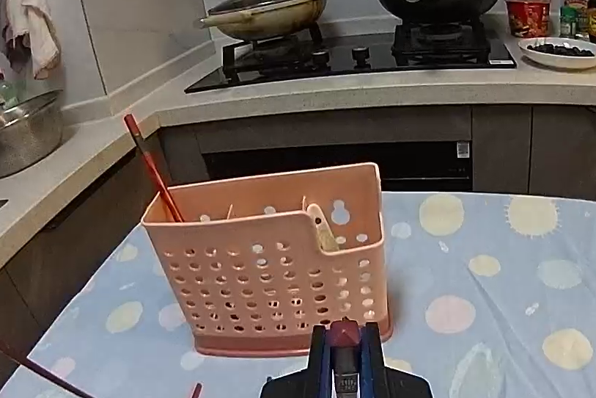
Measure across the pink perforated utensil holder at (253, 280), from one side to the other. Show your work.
Actual span ≈ 15.9 cm
Edge pixels: (258, 175), (279, 355)
Span in pixels = √((279 - 258)² + (355 - 175)²) = 181 px
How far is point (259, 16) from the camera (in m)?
0.98
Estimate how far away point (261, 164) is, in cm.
98.5
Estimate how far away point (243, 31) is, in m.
1.02
